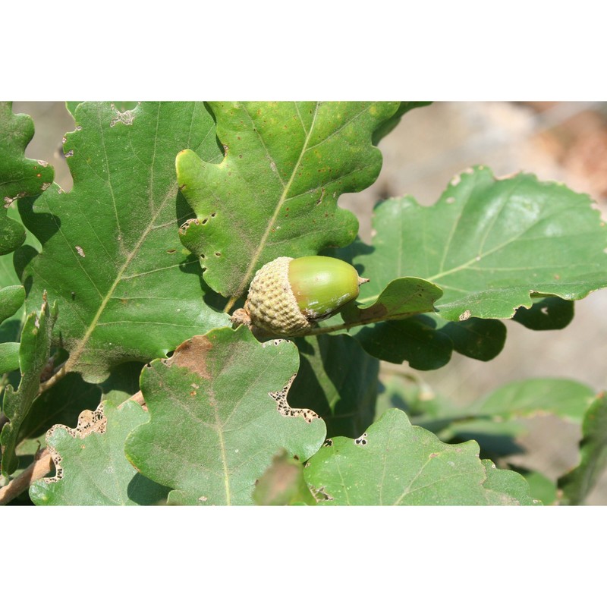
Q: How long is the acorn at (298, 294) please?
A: 29 millimetres
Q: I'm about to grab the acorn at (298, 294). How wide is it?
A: 17 millimetres
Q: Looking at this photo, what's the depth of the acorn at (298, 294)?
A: 224 millimetres
